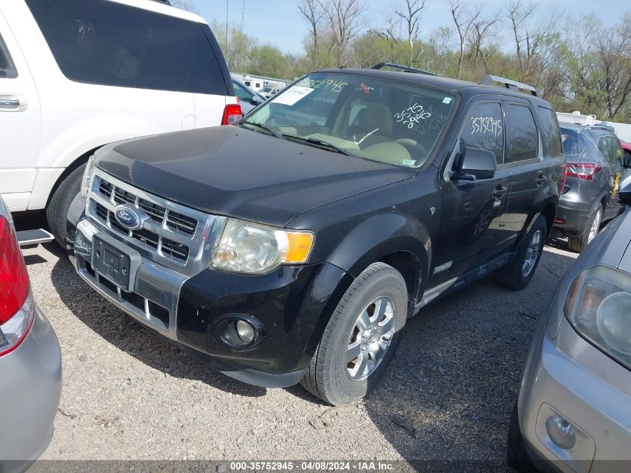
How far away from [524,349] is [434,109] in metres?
1.88

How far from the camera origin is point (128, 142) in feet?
10.7

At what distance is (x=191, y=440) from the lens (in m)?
2.54

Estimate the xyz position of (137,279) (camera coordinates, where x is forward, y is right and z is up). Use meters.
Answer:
(2.56, -0.85, -0.21)

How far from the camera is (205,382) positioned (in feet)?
9.79

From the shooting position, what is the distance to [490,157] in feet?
10.8

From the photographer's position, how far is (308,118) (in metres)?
3.82

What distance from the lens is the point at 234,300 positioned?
7.73 ft

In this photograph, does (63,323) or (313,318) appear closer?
(313,318)

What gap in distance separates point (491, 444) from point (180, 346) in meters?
1.70

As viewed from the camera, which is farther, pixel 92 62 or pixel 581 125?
pixel 581 125

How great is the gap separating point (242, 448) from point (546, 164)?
356 cm

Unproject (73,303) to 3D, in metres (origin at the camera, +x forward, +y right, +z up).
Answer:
(3.56, -1.60, -0.44)

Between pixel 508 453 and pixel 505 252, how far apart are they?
2.33 meters

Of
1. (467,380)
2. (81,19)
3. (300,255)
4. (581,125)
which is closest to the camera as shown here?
(300,255)

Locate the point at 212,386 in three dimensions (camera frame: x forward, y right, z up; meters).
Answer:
(2.96, -0.57, -0.83)

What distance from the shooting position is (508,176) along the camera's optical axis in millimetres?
3976

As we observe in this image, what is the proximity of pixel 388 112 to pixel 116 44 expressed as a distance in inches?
88.7

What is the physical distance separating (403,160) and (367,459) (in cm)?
171

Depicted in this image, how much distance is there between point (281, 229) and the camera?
237 centimetres

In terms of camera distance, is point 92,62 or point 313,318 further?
point 92,62

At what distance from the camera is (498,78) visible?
4.65m

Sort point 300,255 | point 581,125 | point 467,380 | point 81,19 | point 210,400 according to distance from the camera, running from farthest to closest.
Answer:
point 581,125
point 81,19
point 467,380
point 210,400
point 300,255
